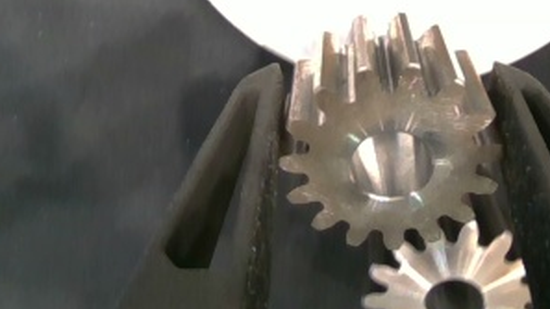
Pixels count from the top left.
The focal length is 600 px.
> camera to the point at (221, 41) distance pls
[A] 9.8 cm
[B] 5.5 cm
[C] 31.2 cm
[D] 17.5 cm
D
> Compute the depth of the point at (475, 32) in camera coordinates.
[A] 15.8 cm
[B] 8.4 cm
A
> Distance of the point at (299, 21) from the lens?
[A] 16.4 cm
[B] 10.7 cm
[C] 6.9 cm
A
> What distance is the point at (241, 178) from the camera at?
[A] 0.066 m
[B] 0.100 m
B
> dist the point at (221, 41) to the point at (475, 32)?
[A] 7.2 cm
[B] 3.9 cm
A
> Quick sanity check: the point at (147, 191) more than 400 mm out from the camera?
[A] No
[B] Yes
A
